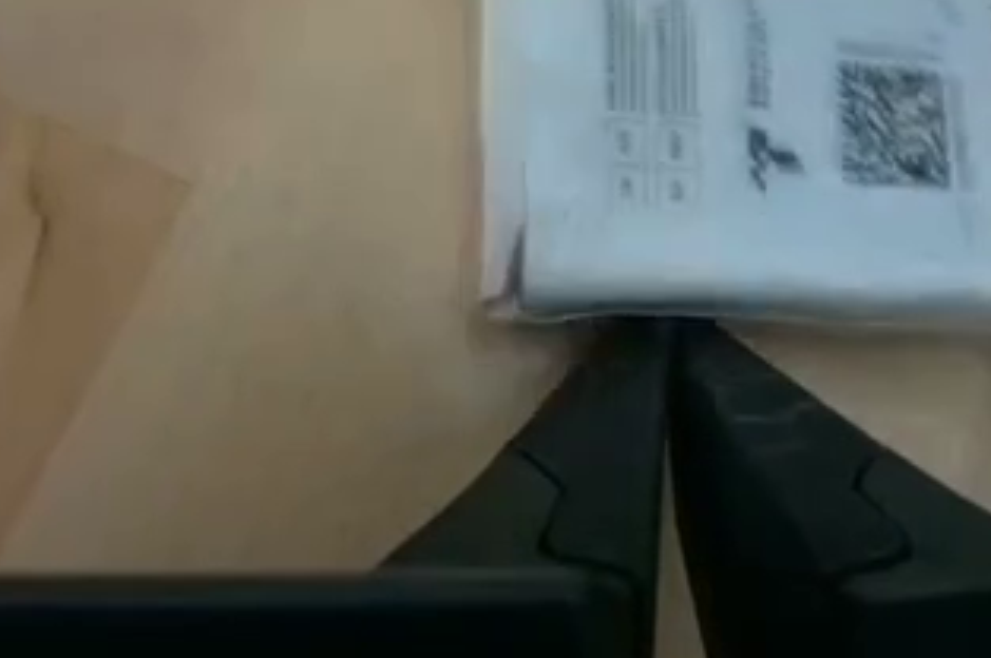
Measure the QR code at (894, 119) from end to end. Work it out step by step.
Actual size ≈ 1.4 cm
Edges: (894, 64), (894, 185)
Apparent size = 185 − 64 = 121 px
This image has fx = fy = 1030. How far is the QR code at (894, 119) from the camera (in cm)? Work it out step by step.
Distance from the camera = focal length × actual size / apparent size = 1030 × 1.4 / 121 = 11.9 cm
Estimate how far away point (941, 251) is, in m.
0.11
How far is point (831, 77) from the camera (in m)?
0.11
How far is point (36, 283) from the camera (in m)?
0.09
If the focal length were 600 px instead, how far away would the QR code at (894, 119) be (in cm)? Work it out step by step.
Distance from the camera = focal length × actual size / apparent size = 600 × 1.4 / 121 = 6.9 cm
